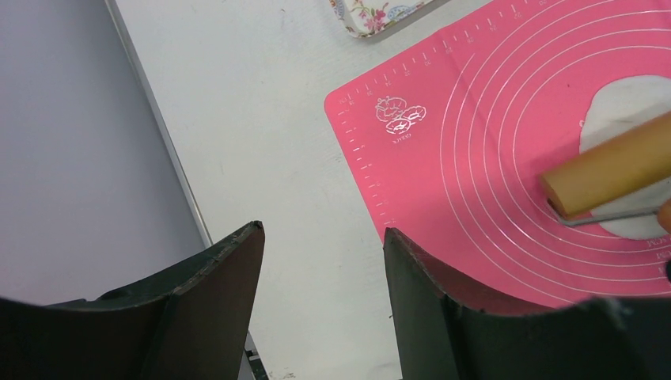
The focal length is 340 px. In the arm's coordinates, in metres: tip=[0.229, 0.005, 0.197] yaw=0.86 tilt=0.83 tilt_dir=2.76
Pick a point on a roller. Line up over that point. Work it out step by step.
Roller: at (623, 165)
Going straight down, the gripper lands at: (397, 191)
Gap right in the picture ≈ 0.162 m
Gap up in the picture ≈ 0.028 m
Picture right, in the arm's axes = (cos(yaw), sin(yaw)) = (cos(0.86), sin(0.86)) = (0.652, 0.758)
Picture up, in the arm's axes = (-sin(yaw), cos(yaw)) = (-0.758, 0.652)
Move = gap right · picture right + gap up · picture up = 0.162 · (0.652, 0.758) + 0.028 · (-0.758, 0.652) = (0.084, 0.141) m
Goal = tip + move = (0.229, 0.005) + (0.084, 0.141) = (0.313, 0.146) m
Length of the move = √(0.084² + 0.141²) = 0.164 m
Lined up already (within 0.02 m)? 0.164 ≥ 0.02, so no
